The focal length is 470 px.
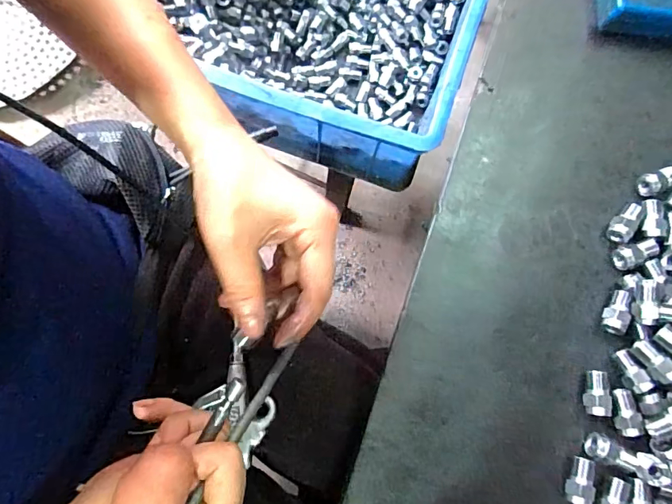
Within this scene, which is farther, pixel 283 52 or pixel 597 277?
pixel 283 52

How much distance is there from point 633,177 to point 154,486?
0.378 metres

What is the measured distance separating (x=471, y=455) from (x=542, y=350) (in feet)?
0.288

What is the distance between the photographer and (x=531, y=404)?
0.317m

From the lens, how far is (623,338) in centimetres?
32.2

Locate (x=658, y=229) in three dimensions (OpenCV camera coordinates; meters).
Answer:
(0.234, -0.016, 0.338)

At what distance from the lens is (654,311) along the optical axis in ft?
1.022

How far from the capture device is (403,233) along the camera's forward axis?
95.5cm

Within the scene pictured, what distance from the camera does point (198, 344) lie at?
394mm

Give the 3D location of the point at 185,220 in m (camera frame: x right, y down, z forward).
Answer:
(-0.140, -0.029, 0.433)

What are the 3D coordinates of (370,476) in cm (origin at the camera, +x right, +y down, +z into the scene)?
(2.2, 14.5, 30.2)

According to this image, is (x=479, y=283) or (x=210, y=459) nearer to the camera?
(x=210, y=459)

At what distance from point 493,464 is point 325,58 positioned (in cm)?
49.7

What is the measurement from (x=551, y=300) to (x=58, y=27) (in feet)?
1.222

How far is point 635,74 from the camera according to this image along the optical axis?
385 millimetres

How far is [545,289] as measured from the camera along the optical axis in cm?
33.8

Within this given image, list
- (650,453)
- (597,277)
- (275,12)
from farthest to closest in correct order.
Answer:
(275,12), (597,277), (650,453)

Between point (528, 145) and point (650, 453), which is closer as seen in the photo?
point (650, 453)

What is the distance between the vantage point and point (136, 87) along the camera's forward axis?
281 millimetres

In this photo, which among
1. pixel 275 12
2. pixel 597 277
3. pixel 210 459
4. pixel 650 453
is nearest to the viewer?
pixel 210 459

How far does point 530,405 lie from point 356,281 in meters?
0.612

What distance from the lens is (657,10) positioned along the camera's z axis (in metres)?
0.366

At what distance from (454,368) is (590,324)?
0.340ft
